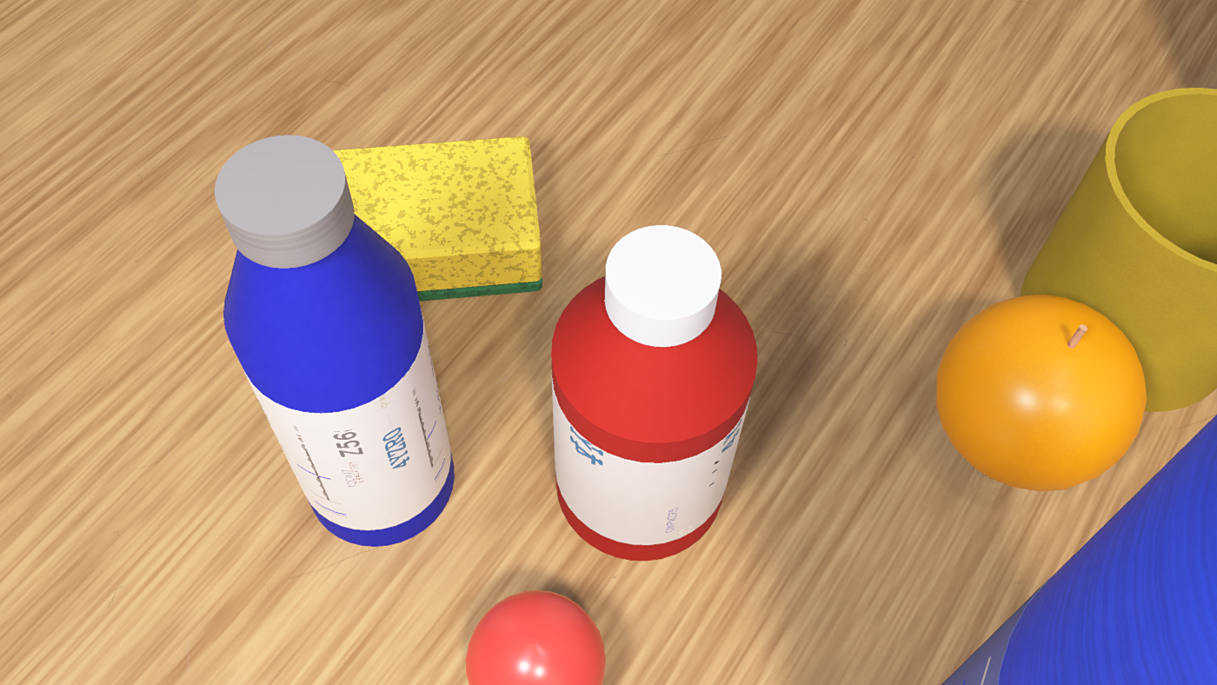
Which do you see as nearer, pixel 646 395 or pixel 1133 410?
pixel 646 395

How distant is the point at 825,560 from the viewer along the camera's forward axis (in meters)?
0.390

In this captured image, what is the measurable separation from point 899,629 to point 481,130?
0.872 feet

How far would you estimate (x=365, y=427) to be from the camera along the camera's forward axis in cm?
31.8

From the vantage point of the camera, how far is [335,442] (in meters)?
0.321

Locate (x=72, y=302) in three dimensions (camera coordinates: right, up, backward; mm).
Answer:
(-207, 15, -438)

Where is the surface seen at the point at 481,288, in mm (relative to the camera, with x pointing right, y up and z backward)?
(-49, 21, -439)

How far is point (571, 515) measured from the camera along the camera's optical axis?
1.262 ft

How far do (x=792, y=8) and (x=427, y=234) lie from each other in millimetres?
225

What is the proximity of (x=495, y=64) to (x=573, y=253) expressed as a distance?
0.363 ft

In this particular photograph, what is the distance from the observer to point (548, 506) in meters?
0.398

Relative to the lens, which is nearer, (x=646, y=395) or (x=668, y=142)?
(x=646, y=395)

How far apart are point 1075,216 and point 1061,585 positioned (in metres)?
0.234

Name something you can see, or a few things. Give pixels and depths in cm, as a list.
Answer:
- bottle (333, 343): 28.7 cm

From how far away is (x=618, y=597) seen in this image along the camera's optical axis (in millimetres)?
381

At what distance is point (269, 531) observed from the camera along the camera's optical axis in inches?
15.37

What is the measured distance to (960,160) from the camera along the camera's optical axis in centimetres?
48.7

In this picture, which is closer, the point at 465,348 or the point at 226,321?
the point at 226,321
